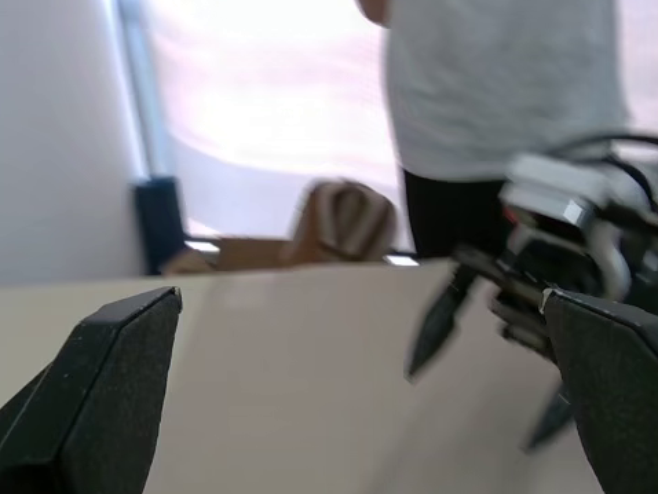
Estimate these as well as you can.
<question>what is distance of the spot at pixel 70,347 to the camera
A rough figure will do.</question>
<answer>Approximately 7 cm.</answer>
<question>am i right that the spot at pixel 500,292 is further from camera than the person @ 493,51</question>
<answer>No.</answer>
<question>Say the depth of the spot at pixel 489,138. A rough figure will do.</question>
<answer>Approximately 94 cm.</answer>
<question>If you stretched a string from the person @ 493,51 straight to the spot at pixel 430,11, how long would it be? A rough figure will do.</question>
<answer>Approximately 12 cm.</answer>
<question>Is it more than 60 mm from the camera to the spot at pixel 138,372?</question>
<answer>Yes.</answer>
